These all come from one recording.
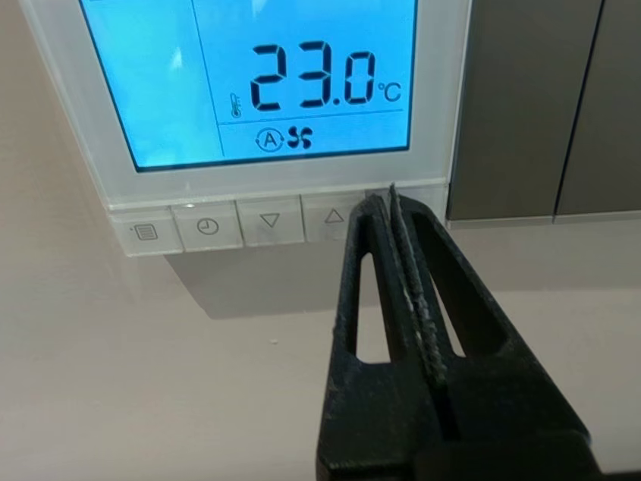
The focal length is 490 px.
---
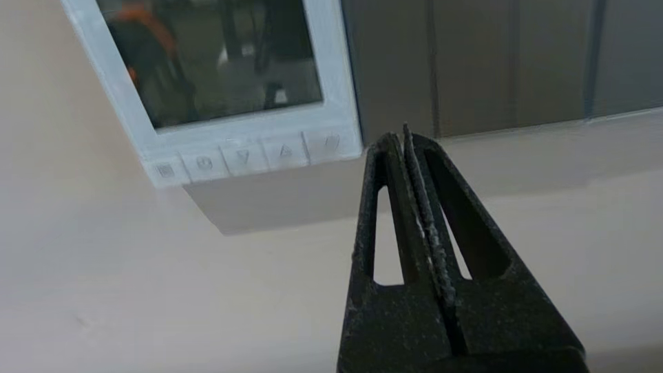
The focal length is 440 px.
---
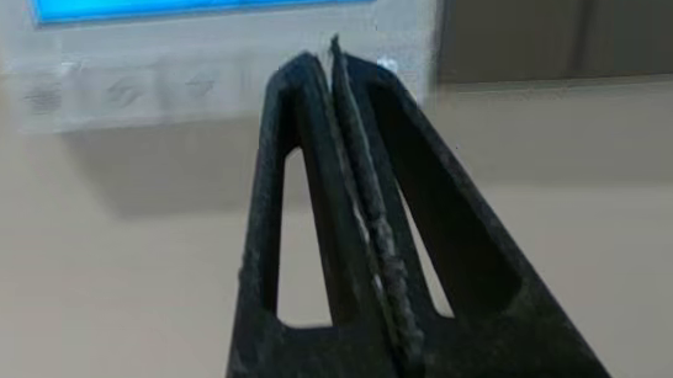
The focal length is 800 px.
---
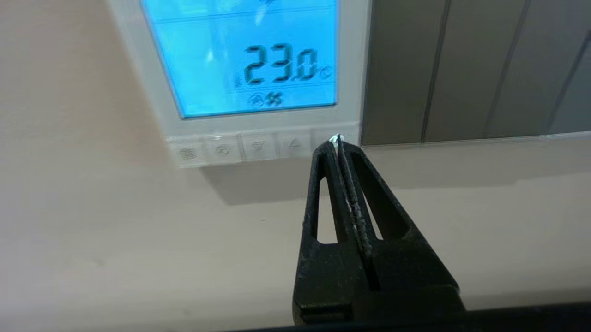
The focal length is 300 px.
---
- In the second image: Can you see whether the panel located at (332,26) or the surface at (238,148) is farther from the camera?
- The surface at (238,148).
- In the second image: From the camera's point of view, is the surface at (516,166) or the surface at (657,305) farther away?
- The surface at (657,305).
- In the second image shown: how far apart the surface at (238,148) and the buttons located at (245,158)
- Approx. 0.5 cm.
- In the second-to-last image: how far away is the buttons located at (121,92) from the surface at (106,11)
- Approx. 1.8 cm.
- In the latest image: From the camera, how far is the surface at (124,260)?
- Approx. 20.4 cm.
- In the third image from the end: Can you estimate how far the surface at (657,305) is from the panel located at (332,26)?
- Approx. 24.2 cm.
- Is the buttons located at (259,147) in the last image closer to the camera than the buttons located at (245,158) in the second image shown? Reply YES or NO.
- YES.
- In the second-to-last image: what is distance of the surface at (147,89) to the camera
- Approx. 15.2 cm.
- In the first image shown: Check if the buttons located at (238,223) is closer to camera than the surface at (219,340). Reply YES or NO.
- YES.
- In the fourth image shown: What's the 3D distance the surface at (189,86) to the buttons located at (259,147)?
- Approx. 3.8 cm.
